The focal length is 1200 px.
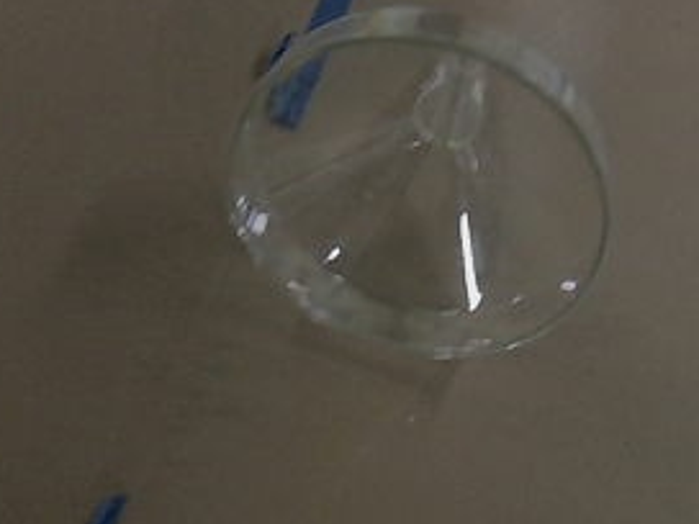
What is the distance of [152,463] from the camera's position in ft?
1.20

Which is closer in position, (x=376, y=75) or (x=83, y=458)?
(x=83, y=458)

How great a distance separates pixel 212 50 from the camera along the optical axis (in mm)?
418

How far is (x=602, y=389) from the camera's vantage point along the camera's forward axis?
395mm

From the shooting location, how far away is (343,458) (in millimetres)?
374

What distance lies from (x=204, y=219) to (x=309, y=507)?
0.10 meters

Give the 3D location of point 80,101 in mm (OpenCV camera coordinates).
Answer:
(-84, -51, 404)

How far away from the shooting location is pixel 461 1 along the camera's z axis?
44.0 centimetres

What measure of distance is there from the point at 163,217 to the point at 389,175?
7.5 cm

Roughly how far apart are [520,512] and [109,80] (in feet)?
0.63

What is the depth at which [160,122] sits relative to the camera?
40.6cm

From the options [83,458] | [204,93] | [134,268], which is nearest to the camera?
[83,458]

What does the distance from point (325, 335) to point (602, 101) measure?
0.14 metres

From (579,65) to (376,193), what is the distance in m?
0.10

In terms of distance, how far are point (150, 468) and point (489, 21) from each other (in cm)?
19.9

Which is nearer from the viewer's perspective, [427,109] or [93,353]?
[93,353]

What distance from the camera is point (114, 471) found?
364 mm

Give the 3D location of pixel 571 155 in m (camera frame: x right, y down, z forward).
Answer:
(0.079, -0.039, 0.425)

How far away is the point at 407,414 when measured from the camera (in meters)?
0.38

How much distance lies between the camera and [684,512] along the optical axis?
384 millimetres

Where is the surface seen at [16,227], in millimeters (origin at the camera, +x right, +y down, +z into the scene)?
(-100, -10, 386)

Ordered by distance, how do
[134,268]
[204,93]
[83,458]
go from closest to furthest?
[83,458] < [134,268] < [204,93]
